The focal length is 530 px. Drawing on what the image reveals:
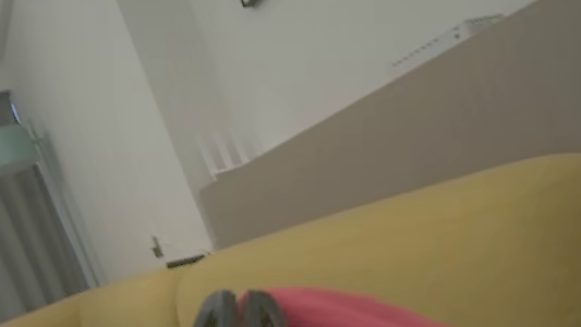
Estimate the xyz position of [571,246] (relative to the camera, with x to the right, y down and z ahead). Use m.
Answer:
(0.320, 0.097, 0.632)

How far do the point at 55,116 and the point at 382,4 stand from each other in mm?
1994

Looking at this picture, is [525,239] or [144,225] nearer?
[525,239]

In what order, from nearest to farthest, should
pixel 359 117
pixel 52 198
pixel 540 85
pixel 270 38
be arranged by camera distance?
pixel 540 85 → pixel 359 117 → pixel 270 38 → pixel 52 198

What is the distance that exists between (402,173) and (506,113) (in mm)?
253

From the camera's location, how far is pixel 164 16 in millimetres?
1961

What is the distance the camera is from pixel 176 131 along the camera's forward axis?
6.085ft

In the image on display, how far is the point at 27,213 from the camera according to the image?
10.621 ft

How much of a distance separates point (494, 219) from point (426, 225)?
104 millimetres

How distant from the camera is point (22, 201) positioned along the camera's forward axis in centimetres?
324.1

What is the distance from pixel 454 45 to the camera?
3.307 feet

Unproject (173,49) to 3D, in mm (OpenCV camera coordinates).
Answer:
(-412, -393, 1943)

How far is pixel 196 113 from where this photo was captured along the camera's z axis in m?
1.918

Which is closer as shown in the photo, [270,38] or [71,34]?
[270,38]

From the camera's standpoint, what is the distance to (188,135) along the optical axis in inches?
73.79

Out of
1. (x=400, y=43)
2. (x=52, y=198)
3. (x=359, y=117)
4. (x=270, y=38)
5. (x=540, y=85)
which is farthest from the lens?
(x=52, y=198)

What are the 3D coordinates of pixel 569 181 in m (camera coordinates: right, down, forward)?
(0.340, 0.025, 0.691)

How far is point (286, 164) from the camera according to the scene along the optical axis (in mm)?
1426

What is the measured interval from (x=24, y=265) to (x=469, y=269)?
3122mm

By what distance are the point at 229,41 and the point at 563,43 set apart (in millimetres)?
1244

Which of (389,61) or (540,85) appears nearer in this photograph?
(540,85)

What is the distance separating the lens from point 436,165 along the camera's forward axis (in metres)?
1.068

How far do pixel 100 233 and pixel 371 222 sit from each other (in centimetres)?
223.8
